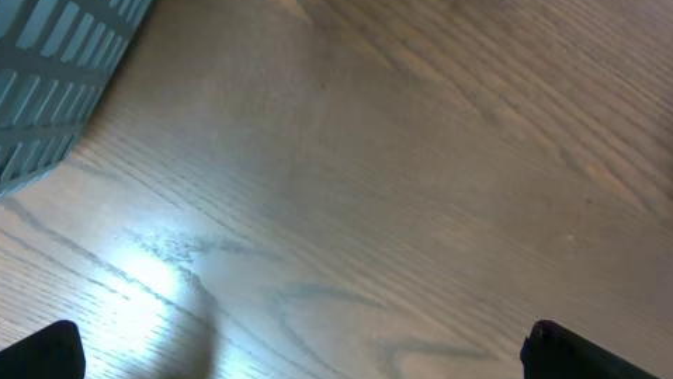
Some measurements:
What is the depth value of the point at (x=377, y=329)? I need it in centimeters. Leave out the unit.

40.7

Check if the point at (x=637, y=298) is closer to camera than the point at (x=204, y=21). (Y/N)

N

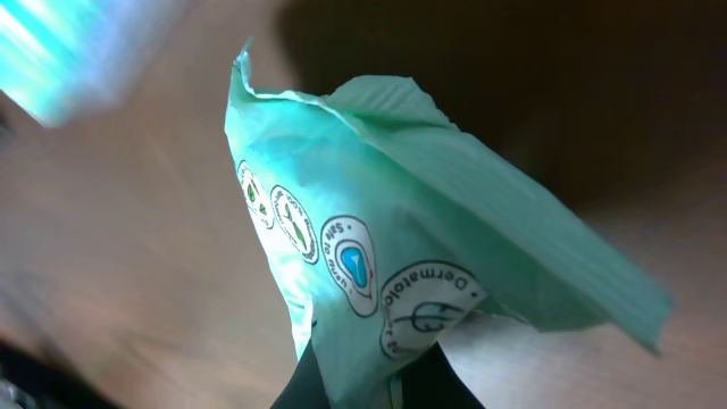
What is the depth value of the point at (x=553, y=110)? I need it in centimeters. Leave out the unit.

7.7

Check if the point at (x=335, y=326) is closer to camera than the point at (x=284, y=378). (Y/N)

Y

